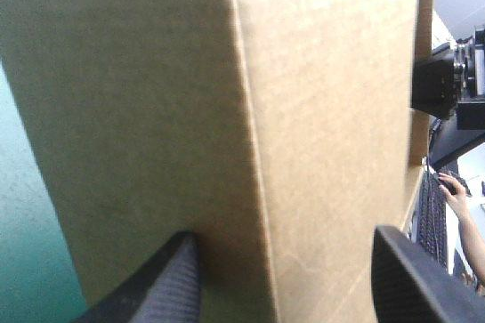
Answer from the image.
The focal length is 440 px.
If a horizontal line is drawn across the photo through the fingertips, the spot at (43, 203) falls above it.
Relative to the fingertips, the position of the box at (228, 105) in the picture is higher.
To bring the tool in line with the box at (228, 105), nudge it left.
